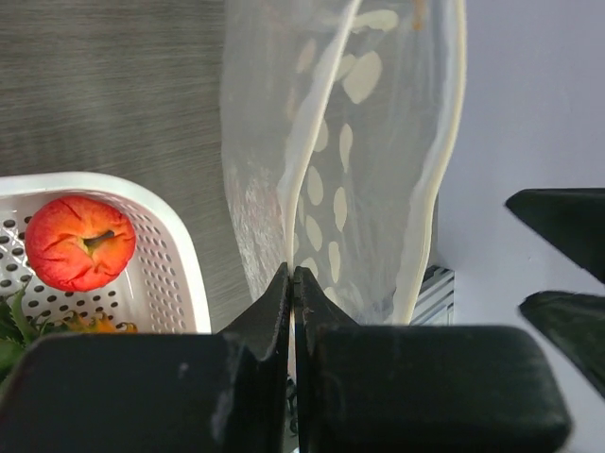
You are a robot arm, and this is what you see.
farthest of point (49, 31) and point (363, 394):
point (49, 31)
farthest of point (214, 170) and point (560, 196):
point (214, 170)
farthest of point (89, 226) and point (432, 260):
point (432, 260)
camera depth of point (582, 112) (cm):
48.0
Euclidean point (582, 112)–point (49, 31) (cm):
58.7
